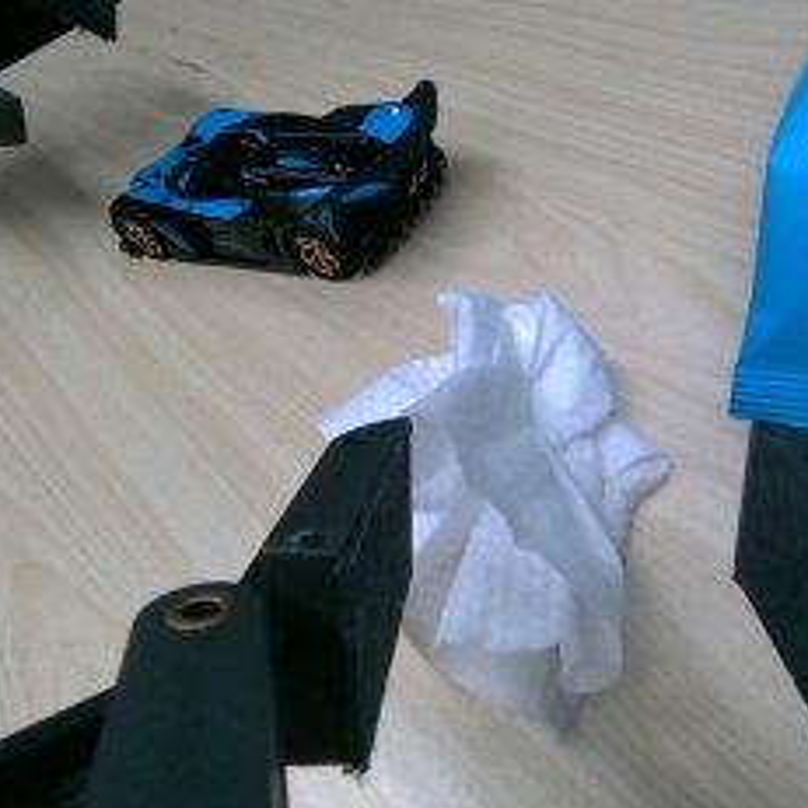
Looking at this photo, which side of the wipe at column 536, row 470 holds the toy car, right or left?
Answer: left
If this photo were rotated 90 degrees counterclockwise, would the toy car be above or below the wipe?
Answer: below
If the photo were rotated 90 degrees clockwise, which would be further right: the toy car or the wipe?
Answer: the toy car
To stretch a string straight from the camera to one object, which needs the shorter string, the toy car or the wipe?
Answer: the wipe
